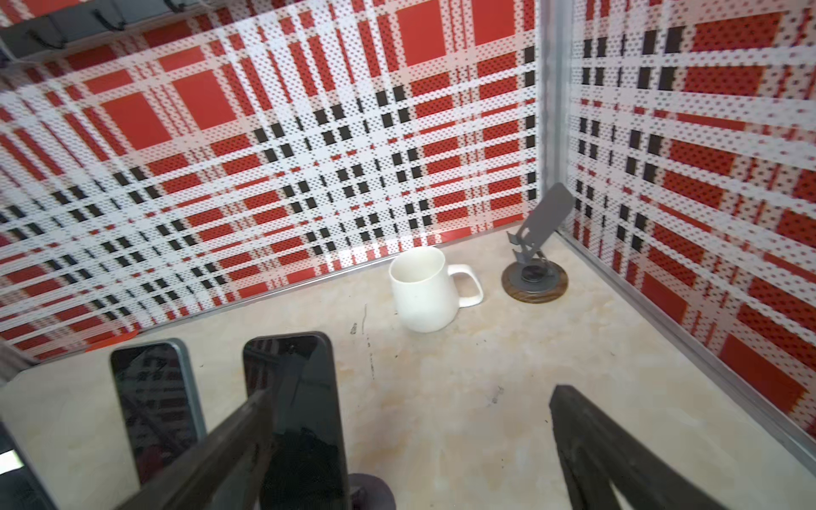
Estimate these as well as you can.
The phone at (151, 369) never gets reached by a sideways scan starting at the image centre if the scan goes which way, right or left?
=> right
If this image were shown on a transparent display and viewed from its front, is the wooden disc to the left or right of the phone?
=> right
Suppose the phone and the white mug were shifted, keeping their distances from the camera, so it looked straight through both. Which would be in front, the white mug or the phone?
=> the phone
